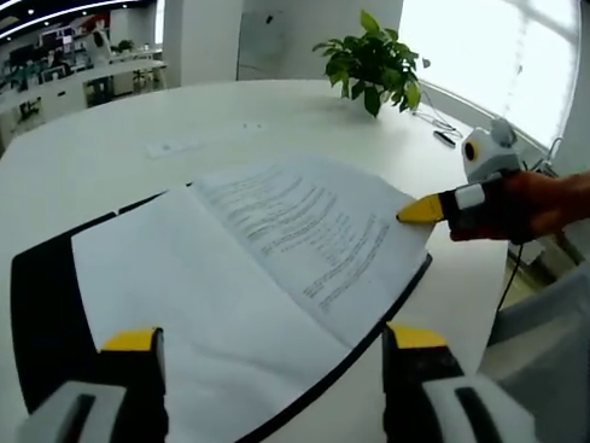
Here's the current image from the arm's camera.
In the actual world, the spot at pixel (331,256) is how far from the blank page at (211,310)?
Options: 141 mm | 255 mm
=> 141 mm
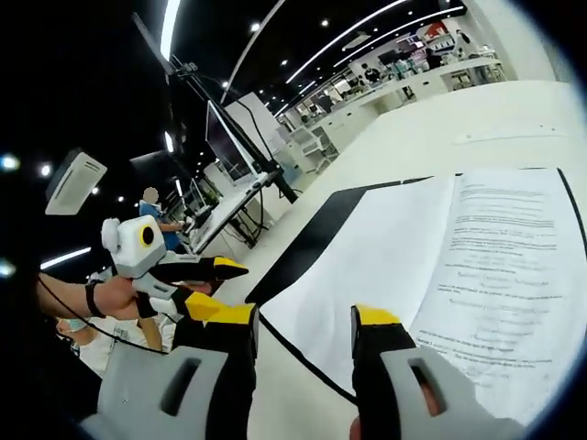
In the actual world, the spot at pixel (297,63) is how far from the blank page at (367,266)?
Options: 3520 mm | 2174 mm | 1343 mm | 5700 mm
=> 5700 mm
